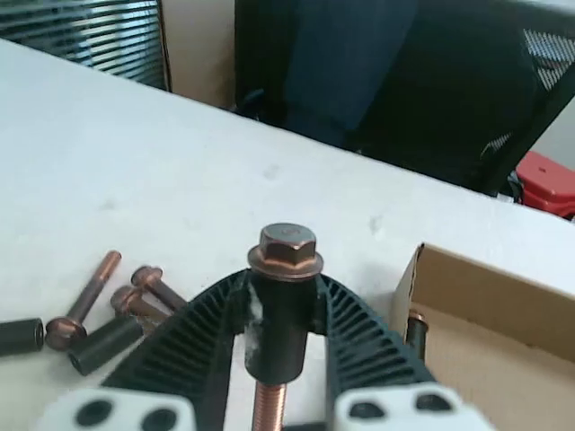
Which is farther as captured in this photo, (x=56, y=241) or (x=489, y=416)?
(x=56, y=241)

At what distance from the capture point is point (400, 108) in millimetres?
667

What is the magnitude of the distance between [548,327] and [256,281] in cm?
23.6

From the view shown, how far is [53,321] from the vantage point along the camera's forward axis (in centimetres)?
21.8

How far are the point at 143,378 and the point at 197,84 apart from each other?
1662mm

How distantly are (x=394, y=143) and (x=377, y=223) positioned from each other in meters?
0.384

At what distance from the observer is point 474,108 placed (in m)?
0.657

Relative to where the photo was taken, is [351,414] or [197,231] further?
[197,231]

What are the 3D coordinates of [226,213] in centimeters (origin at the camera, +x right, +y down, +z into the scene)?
(-5.9, -0.2, 34.8)

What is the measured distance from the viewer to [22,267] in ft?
0.854

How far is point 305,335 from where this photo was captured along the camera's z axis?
12.7cm

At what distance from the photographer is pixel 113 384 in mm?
82

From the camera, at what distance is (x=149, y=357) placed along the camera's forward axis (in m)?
0.091

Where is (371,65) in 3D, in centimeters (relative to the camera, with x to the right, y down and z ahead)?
(10.0, -19.8, 53.7)

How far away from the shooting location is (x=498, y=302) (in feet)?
0.876

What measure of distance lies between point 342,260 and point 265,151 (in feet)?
0.607

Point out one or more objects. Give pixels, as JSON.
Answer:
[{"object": "black mesh-backed chair", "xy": [490, 99]}]

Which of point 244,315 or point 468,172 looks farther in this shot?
point 468,172
